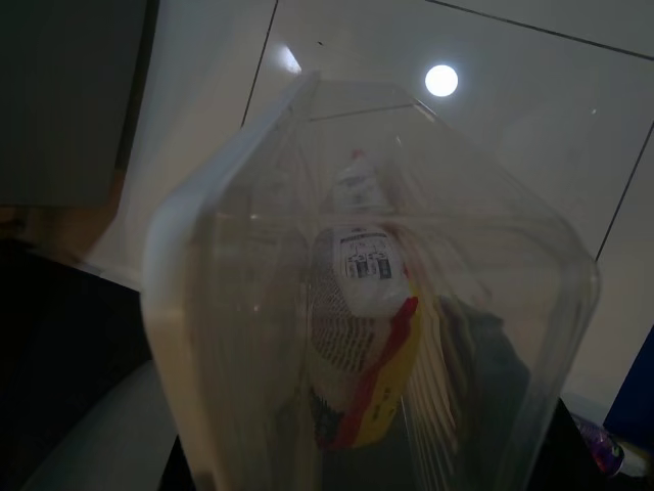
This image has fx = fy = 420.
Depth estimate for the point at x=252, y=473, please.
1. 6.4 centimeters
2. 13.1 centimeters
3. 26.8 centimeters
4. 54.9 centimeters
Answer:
1.
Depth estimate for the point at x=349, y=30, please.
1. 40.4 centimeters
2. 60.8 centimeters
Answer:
2.
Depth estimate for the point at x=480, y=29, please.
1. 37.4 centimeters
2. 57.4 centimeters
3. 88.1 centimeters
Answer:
2.
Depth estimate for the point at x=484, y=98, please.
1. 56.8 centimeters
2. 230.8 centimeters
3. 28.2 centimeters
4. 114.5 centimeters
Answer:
1.
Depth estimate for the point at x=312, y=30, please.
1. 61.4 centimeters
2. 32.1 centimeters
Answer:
1.
